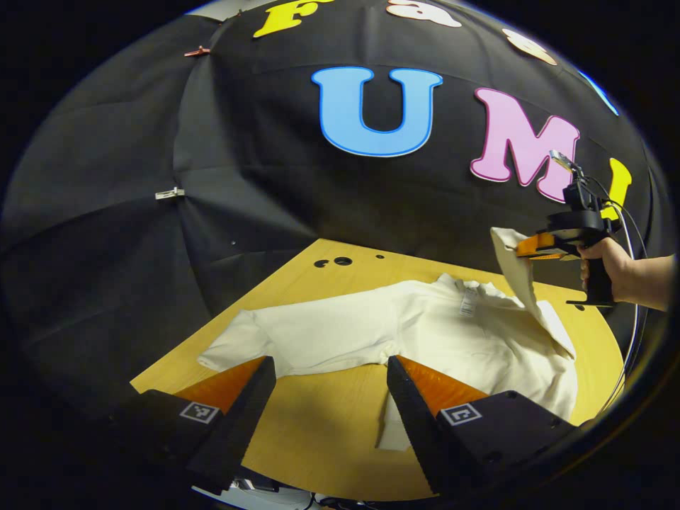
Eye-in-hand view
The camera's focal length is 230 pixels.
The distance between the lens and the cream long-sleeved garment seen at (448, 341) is 0.360 meters.
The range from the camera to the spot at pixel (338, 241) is 0.779 meters.
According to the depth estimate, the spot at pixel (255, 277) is 0.793 meters from the camera.
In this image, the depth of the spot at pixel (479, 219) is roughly 0.540 meters.
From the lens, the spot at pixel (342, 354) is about 0.328 meters away.
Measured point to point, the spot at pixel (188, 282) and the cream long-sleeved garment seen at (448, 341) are 0.750 meters apart.
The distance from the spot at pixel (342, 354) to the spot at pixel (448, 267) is 0.489 meters.
